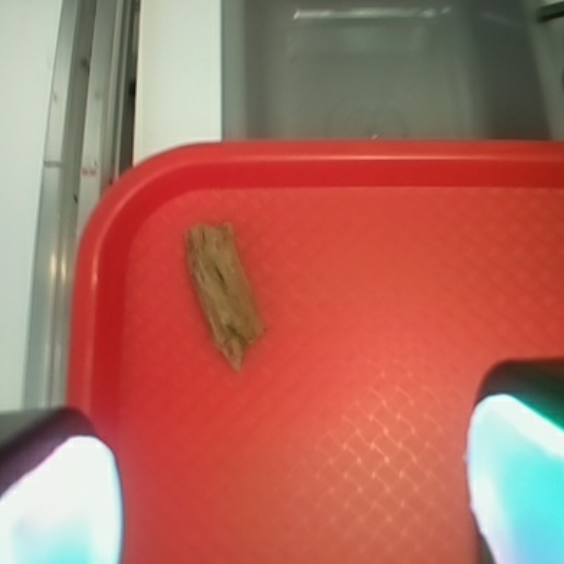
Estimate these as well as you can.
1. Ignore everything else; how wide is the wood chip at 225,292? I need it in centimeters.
Maybe 2.3 centimeters.
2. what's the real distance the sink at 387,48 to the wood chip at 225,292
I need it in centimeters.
Roughly 18.1 centimeters.
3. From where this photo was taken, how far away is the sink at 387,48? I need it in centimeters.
27.5 centimeters or so.
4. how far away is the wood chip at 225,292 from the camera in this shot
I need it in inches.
Estimated at 7.7 inches.
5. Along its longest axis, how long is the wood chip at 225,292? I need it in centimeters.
6.1 centimeters or so.
